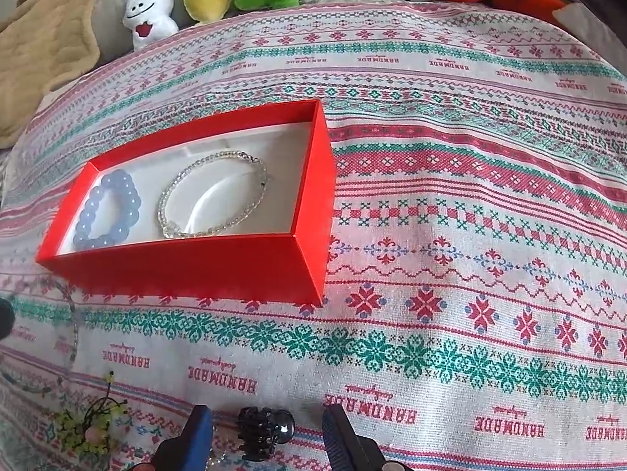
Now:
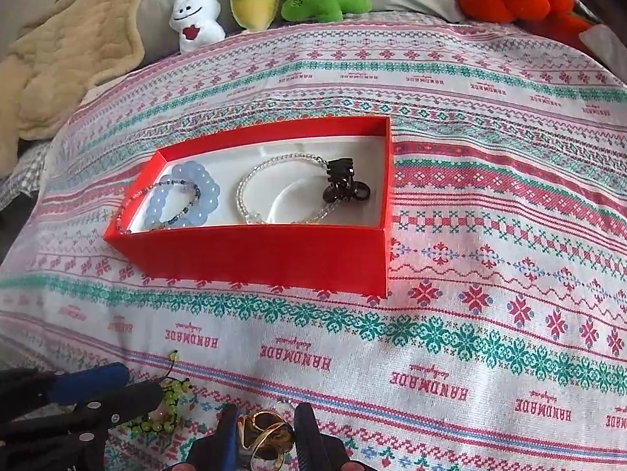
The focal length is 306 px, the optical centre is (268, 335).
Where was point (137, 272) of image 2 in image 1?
[78, 289]
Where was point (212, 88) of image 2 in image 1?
[157, 85]
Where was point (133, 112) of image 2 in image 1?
[83, 116]
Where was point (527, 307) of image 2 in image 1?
[490, 309]
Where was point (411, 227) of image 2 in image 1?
[353, 221]
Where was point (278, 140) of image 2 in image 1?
[208, 136]
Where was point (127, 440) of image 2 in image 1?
[75, 463]
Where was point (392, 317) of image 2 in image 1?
[326, 329]
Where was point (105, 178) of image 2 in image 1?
[53, 189]
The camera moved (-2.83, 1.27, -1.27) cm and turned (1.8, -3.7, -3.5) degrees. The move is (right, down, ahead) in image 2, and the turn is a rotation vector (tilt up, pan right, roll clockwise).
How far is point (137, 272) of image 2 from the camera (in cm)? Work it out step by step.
In image 1: (78, 289)
Lens distortion: too large to triangulate
Depth ≈ 23.4 cm
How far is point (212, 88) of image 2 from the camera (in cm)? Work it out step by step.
In image 1: (157, 85)
Lens distortion: too large to triangulate
Depth ≈ 30.3 cm
